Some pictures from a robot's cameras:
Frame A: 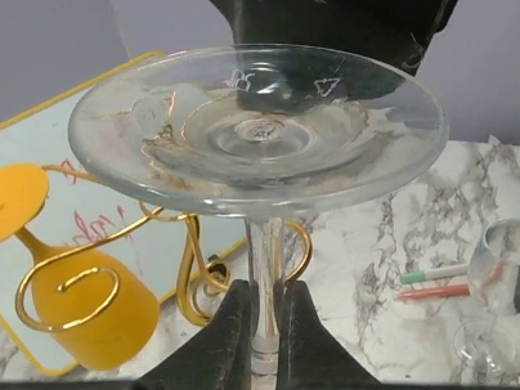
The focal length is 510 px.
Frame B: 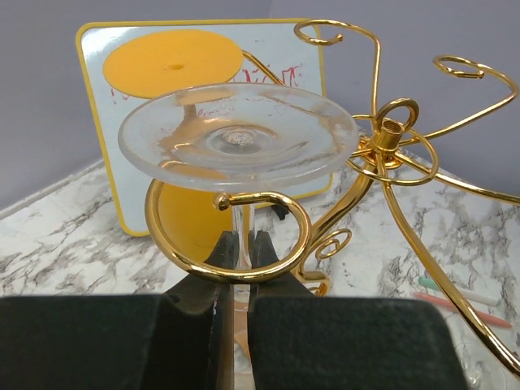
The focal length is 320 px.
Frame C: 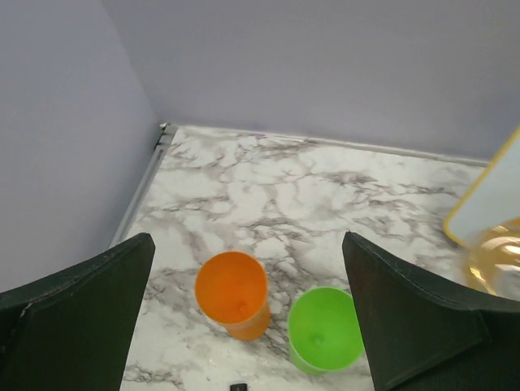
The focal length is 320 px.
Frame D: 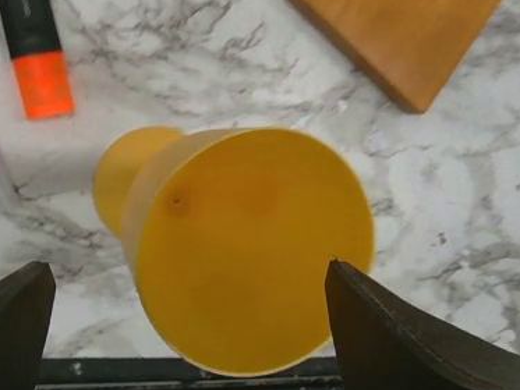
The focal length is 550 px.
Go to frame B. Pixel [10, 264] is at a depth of 41.9 cm.
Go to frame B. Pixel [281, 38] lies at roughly 47.9 cm from the camera.
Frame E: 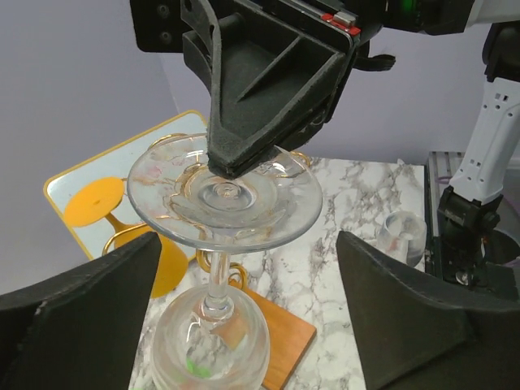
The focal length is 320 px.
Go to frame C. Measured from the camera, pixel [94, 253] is 57.3 cm away.
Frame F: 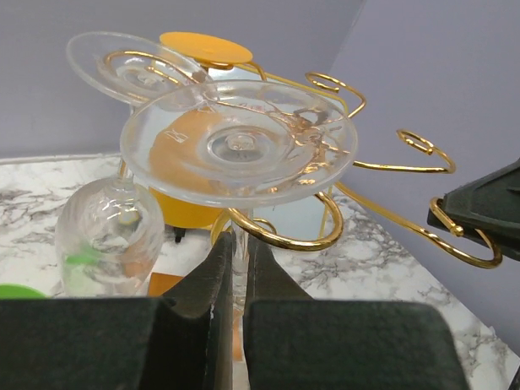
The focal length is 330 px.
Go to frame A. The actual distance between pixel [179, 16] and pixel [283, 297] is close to 86.6 cm.
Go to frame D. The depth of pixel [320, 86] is 36.1 cm.
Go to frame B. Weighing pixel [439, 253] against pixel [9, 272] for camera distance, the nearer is pixel [9, 272].
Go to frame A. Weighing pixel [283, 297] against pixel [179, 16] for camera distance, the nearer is pixel [283, 297].
